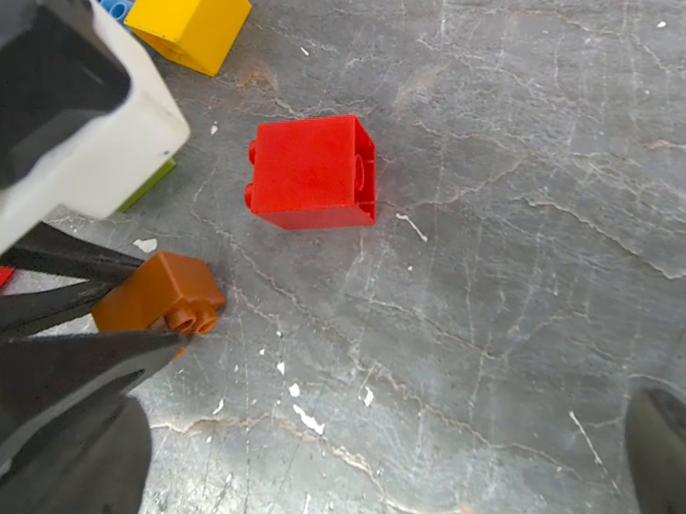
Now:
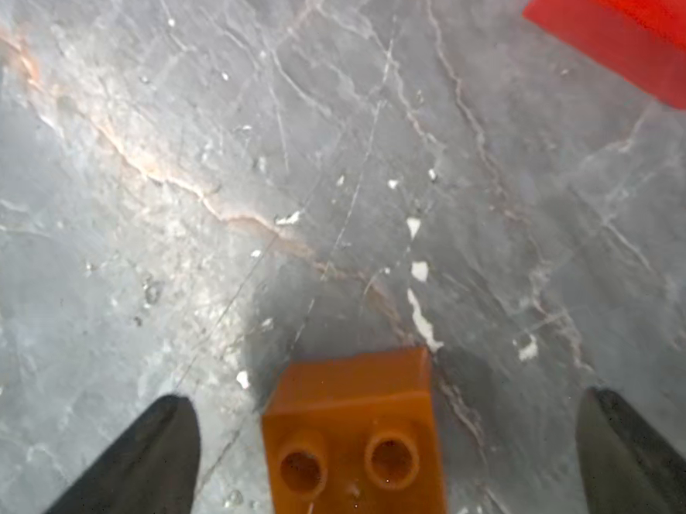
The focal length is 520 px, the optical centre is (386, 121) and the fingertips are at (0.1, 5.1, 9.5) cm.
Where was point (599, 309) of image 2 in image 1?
[391, 348]
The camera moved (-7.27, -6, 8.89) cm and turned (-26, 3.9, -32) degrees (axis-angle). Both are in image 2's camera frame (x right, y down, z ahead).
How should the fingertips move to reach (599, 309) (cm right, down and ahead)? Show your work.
In image 1: (391, 348)
Lens distortion: small
Corrected for the turn = (391, 348) rotated by (26, -3.9, 32) degrees = (307, 72)
Parallax in x = 307 - 599 = -292 px
Pixels from centre = 307 - 386 = -79 px
Depth = (focal length * move right - pixels from centre * move ahead) / parallax = (520 * (-7.27) - (-79) * 8.89) / (-292) = (-3780.4 - (-702.31)) / (-292) = -3078.09 / (-292) = 10.5 cm
Right of the camera ≈ 4.3 cm
Down from the camera ≈ 3.5 cm
Offset = (right, down, depth) - fingertips = (4.3, 3.5, 10.5) - (0.1, 5.1, 9.5) = (4.2, -1.6, 1.0) cm
Would the fingertips close on that exact spot? no
